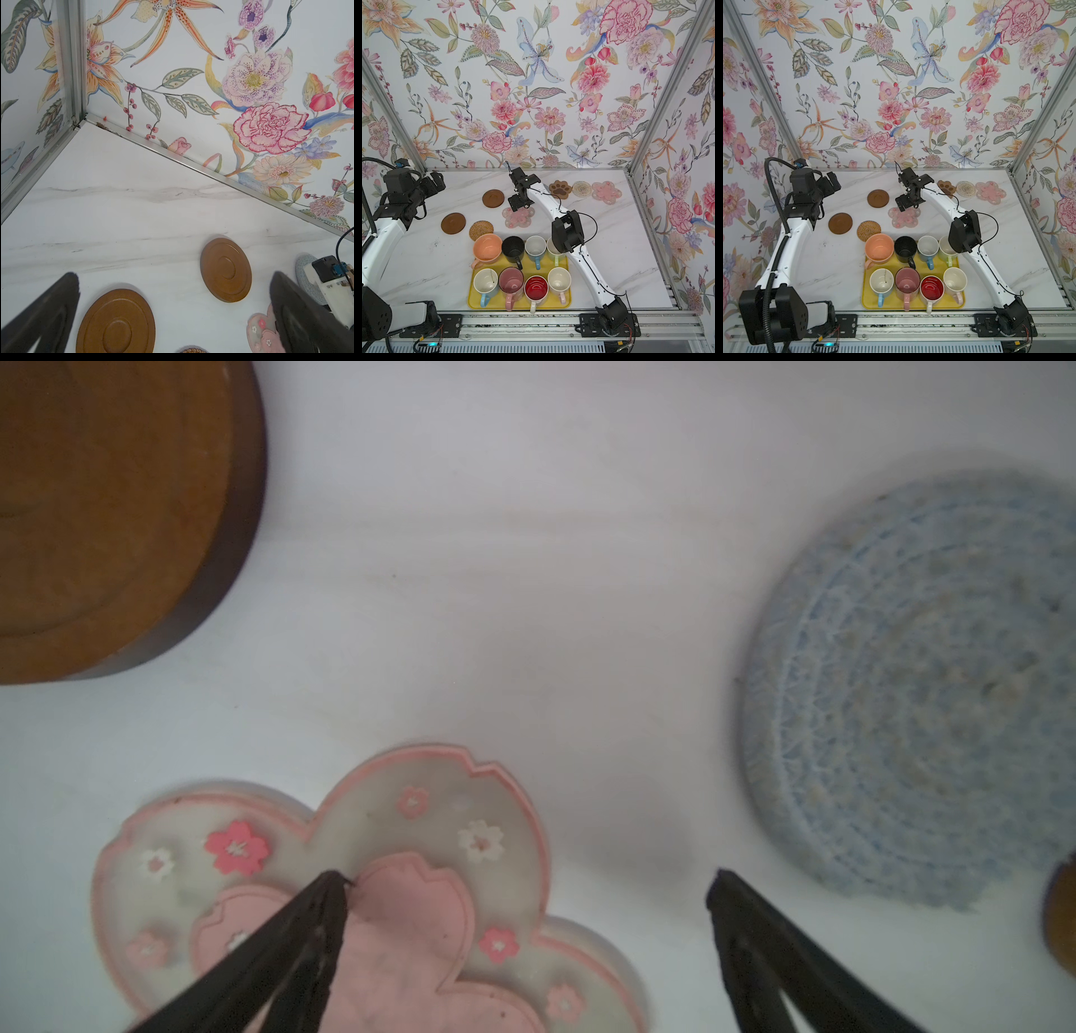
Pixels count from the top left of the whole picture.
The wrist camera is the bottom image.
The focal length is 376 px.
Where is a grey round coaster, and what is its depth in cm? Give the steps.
Pixel: (931, 710)
Edges: (906, 484), (906, 901)
Span in pixels = 901 - 484 = 417 px
Physical span ≈ 10.2 cm
Depth = focal length × physical span / span in pixels = 376 × 10.2 / 417 = 9.2 cm
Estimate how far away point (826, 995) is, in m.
0.060
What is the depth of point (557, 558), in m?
0.094
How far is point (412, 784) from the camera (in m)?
0.098
